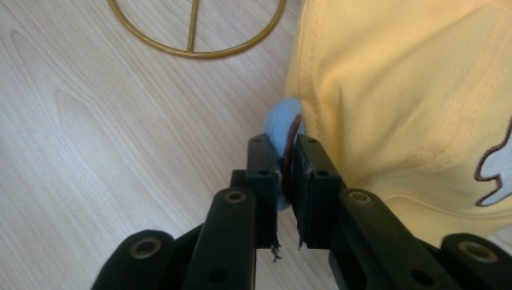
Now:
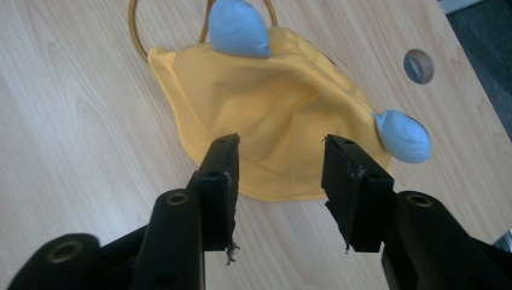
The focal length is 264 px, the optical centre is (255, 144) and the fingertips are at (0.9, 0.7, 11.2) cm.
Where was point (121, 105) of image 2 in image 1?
[110, 90]
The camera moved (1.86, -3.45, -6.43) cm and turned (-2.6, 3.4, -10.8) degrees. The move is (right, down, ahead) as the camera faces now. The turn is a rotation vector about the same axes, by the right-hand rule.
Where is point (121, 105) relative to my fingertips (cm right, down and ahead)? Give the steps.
In image 1: (110, 90)
Lens distortion: small
Without the rotation = (110, 90) rotated by (2.6, -3.4, 10.8) degrees = (102, 46)
Shift in y = 46 - 105 = -59 px
Pixels from centre = 46 - 144 = -98 px
Depth = (focal length · move down - pixels from centre · move ahead) / shift = (264 · (-3.45) - (-98) · (-6.43)) / (-59) = (-910.8 - 630.14) / (-59) = -1540.94 / (-59) = 26.1 cm
Right of the camera ≈ -13.4 cm
Down from the camera ≈ -3.9 cm
Offset = (right, down, depth) - fingertips = (-13.4, -3.9, 26.1) - (0.9, 0.7, 11.2) = (-14.3, -4.6, 14.9) cm
Between the fingers? no
